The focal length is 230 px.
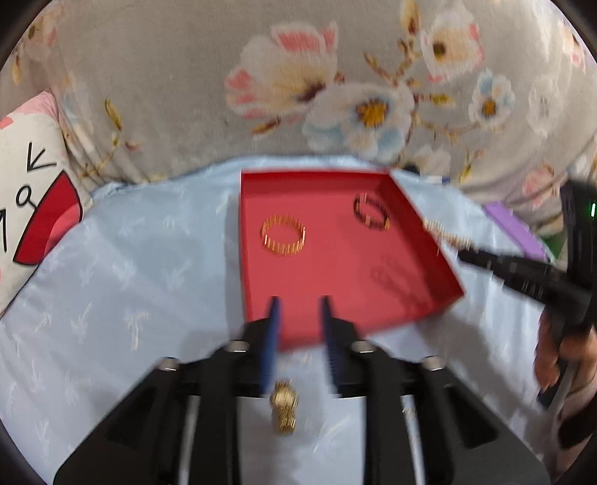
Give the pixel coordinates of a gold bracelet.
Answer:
(283, 235)

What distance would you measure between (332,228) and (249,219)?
0.387 ft

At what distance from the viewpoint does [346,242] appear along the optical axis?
31.1 cm

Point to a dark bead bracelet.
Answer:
[371,212]

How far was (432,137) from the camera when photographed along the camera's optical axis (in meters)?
0.42

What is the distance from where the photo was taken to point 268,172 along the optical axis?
1.066 ft

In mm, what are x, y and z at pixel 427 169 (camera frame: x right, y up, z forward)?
(319, 180, 489)

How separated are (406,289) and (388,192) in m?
0.17

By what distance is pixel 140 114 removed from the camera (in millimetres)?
285

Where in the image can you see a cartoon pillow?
[28,193]

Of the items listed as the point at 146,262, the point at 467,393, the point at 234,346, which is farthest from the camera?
the point at 146,262

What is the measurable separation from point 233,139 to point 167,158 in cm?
13.5

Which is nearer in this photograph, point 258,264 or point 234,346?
point 234,346

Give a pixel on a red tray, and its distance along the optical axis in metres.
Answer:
[424,238], 0.288 metres

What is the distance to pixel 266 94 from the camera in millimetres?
321

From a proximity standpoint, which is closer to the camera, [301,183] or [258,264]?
[258,264]

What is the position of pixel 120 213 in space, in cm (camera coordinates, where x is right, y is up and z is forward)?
(-30.0, 4.9, 30.4)

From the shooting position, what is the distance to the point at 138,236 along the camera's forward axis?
0.28 meters

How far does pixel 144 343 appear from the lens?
0.609 feet

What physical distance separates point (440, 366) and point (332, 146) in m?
0.44

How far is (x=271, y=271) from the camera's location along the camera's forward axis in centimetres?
26.8
